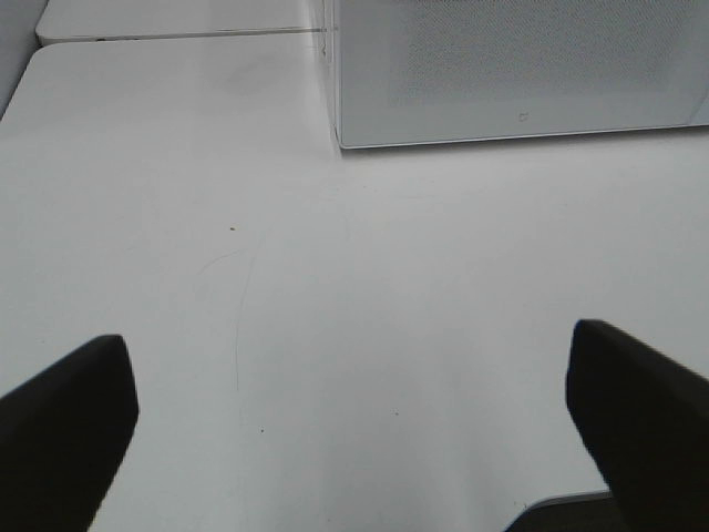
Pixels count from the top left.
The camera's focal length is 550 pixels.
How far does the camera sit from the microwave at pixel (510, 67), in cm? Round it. 48
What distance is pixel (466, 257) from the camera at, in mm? 459
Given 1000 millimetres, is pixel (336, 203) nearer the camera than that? yes
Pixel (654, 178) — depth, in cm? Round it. 52
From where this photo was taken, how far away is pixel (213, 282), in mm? 441
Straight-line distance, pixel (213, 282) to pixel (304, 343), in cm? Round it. 9
